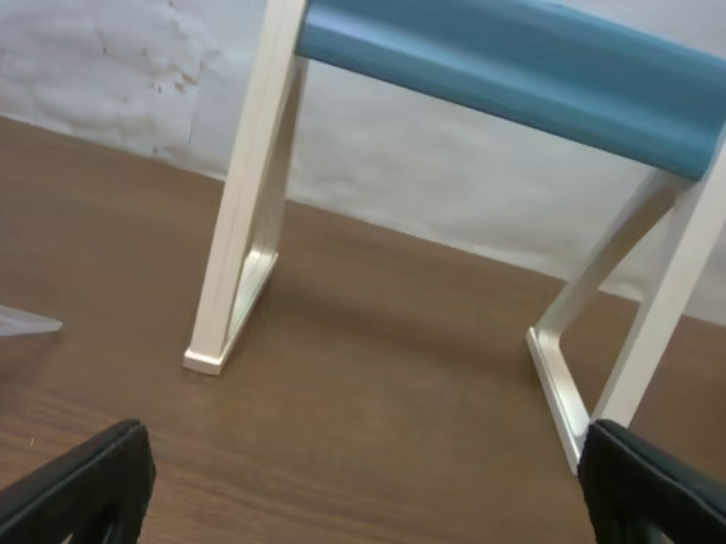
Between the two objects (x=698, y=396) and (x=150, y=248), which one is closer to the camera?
(x=150, y=248)

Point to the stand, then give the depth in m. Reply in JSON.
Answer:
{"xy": [521, 76], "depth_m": 0.291}

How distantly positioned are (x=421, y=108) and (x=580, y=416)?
372 millimetres

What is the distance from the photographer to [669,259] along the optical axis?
31.2 centimetres

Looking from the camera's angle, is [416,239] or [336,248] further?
[416,239]

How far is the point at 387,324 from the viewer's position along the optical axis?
451 millimetres

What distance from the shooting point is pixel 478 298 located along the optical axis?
21.32 inches

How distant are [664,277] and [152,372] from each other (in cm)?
33.8

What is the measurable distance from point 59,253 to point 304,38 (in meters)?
0.276

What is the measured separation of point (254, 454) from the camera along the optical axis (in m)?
0.296

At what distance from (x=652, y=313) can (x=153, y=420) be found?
32.0 cm

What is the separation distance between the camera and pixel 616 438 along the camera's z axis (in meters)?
0.088

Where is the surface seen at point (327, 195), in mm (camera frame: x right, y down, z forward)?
(-45, -96, 627)

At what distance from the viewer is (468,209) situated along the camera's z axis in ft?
2.040

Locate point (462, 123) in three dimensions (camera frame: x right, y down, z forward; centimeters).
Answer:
(11.6, -17.4, 57.8)

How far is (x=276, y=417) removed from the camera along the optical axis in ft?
1.063

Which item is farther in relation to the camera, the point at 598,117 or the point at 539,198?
the point at 539,198

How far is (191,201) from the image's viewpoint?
0.551m
